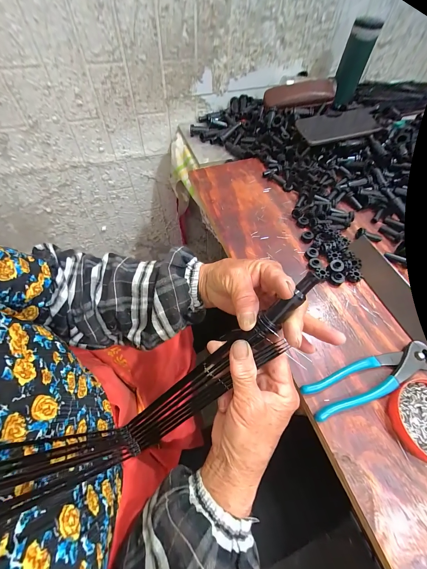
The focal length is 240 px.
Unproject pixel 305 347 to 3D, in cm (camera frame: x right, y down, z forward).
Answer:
(9.4, 6.4, 24.0)

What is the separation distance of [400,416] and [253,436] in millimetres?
172

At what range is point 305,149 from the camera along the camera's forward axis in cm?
48.7

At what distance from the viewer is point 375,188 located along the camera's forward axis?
44.7 centimetres

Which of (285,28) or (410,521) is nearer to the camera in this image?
(410,521)

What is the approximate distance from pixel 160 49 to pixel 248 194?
38.8cm

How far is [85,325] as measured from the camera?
279 millimetres

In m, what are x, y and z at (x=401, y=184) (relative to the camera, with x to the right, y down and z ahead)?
(0.352, -0.188, 0.443)

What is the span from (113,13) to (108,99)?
0.474 feet

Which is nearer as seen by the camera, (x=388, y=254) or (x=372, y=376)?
(x=372, y=376)

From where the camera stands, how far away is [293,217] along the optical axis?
416 mm

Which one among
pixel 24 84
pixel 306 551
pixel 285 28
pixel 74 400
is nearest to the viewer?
pixel 74 400

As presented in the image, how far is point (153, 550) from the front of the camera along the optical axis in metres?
0.193

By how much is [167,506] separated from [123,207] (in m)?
0.784

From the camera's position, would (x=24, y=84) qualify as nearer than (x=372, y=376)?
No

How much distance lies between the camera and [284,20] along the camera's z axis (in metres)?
0.534

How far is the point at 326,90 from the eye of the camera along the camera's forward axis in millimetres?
531

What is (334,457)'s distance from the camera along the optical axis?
0.235 metres

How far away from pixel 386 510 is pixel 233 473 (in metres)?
0.146

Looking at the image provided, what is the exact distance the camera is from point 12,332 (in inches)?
7.16

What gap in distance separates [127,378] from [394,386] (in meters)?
0.379

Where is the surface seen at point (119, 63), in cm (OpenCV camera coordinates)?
(-20.2, -47.3, 50.5)

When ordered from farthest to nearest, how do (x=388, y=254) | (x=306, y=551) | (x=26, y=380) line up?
(x=306, y=551), (x=388, y=254), (x=26, y=380)
